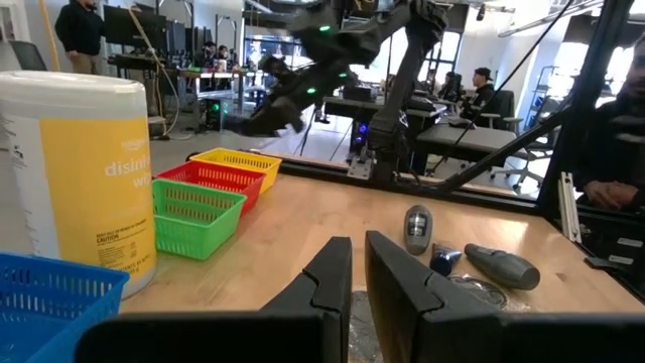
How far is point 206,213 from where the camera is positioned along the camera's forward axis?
0.513 meters

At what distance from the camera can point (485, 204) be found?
73.2cm

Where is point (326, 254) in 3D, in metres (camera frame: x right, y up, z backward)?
(0.000, -0.018, -0.086)

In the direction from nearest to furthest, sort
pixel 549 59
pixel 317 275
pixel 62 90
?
pixel 317 275
pixel 62 90
pixel 549 59

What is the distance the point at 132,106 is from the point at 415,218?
16.49 inches

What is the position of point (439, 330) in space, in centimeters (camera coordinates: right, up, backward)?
(1.9, -2.3, -5.3)

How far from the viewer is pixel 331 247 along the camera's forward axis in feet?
0.301

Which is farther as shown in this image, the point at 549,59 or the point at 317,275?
the point at 549,59

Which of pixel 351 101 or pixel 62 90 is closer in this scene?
pixel 62 90

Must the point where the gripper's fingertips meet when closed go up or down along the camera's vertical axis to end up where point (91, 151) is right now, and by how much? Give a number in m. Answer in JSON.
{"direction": "up", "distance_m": 0.048}

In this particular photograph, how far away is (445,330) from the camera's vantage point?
0.166ft

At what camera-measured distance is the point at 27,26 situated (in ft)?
11.161

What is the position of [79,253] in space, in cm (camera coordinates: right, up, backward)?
(-23.1, -6.4, -30.4)

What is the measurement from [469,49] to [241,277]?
4.716 metres

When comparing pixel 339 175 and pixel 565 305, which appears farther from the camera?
pixel 339 175

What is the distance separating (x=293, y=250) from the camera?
1.563ft

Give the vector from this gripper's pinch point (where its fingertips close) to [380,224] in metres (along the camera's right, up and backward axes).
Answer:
(0.090, -0.051, -0.484)

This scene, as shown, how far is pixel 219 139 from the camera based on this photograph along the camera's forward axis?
3631 mm

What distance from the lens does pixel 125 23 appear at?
3.398 metres

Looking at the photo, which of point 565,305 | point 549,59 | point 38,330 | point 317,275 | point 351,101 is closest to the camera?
point 317,275

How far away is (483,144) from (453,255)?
2.266 ft

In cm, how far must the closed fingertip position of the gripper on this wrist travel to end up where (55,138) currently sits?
28.0

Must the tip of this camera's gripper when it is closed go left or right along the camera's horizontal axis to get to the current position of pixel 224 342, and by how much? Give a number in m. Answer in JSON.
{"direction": "left", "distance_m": 0.021}

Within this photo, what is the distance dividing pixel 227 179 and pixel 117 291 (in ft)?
1.167

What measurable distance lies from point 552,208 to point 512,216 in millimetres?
92

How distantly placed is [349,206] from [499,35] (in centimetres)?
446.4

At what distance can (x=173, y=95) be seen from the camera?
12.082ft
